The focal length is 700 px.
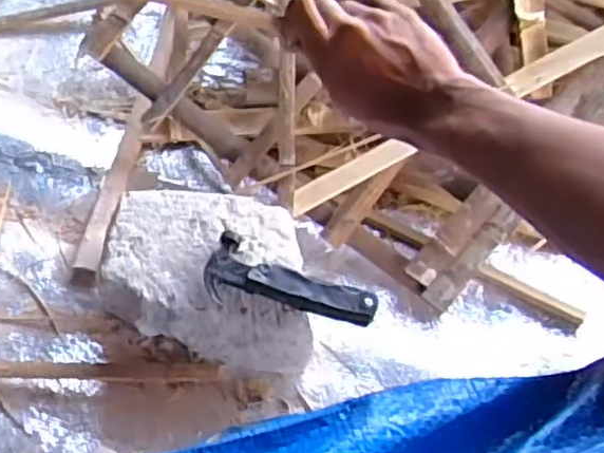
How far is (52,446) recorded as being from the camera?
630 mm

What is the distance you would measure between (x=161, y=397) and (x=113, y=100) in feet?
1.41

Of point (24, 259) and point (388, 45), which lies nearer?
point (388, 45)

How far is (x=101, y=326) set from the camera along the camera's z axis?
2.324 feet

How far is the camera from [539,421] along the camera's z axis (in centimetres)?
30.1

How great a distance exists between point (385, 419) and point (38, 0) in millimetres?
937

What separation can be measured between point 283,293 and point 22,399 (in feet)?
0.92

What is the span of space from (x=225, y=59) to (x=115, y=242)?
0.40m

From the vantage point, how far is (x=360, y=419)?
28.6 centimetres

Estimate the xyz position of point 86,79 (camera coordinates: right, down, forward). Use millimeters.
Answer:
(-291, -196, 934)

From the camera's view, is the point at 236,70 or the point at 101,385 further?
the point at 236,70

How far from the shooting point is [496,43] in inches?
32.00

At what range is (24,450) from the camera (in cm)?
62.5

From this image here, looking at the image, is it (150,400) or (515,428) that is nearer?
(515,428)

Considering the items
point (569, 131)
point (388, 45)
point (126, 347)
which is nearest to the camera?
point (569, 131)

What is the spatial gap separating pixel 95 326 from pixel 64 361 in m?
0.05

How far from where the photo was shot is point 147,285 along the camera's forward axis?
0.65m

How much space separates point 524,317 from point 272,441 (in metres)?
0.51

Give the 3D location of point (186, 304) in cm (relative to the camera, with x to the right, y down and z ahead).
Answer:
(-10.7, 7.2, 63.7)

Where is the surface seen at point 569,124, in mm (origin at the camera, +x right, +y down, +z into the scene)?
(136, -51, 386)

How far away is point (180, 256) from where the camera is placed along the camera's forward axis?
66.5cm

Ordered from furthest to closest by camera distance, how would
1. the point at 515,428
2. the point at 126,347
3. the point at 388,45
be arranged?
the point at 126,347 → the point at 388,45 → the point at 515,428

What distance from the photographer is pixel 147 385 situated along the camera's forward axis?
2.197 ft
